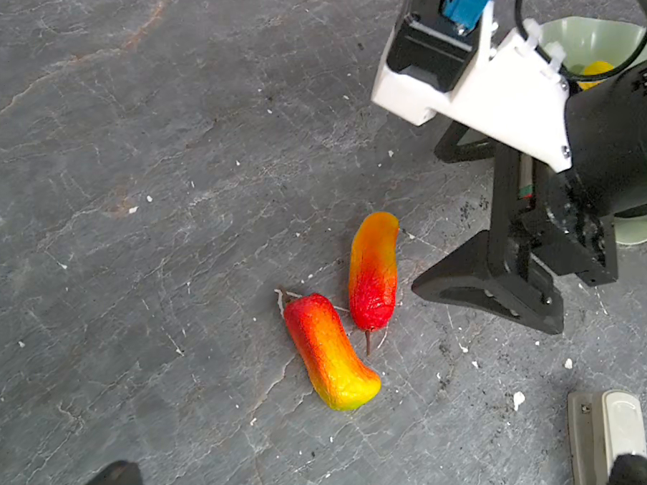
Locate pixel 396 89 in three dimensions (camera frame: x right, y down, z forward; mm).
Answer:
(32, -61, 201)

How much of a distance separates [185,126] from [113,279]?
0.13 m

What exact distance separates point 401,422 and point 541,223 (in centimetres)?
19.1

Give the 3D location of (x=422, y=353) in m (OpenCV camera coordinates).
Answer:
(0.076, 0.076, 0.354)

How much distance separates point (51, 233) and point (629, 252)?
18.38 inches

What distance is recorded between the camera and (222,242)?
38.1cm

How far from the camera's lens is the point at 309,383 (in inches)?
13.48

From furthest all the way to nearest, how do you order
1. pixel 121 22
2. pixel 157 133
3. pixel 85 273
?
1. pixel 121 22
2. pixel 157 133
3. pixel 85 273

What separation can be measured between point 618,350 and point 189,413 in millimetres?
324

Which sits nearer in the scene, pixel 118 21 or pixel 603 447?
pixel 603 447

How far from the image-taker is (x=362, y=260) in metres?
0.34

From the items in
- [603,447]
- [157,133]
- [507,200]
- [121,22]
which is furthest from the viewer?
[121,22]

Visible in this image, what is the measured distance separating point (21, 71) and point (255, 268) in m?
0.26

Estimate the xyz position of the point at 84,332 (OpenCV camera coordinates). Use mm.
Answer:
(-159, 56, 350)

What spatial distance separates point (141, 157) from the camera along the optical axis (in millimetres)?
405

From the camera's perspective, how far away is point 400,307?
36.7 centimetres

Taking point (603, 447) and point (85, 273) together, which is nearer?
point (603, 447)

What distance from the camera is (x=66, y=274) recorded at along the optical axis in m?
0.36

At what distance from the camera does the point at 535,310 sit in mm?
217

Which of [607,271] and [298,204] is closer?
[607,271]

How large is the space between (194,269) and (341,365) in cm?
13.3

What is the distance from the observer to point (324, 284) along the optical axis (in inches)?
14.67

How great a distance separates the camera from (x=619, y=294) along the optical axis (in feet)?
1.25
